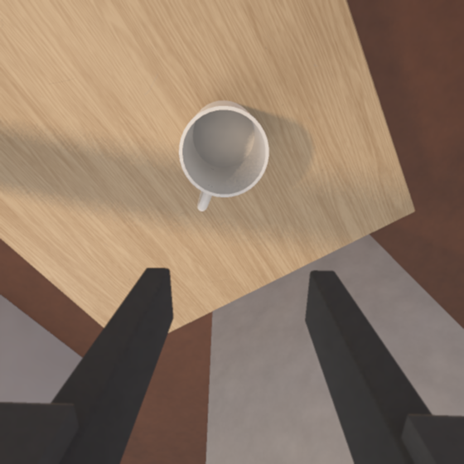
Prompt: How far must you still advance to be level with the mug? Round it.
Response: 28 cm

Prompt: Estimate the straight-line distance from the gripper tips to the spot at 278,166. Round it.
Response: 30 cm

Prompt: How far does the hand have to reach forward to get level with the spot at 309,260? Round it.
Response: 32 cm

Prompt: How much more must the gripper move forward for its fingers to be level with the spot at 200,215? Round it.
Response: 30 cm

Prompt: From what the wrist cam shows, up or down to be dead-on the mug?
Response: up

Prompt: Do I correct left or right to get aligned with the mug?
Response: left

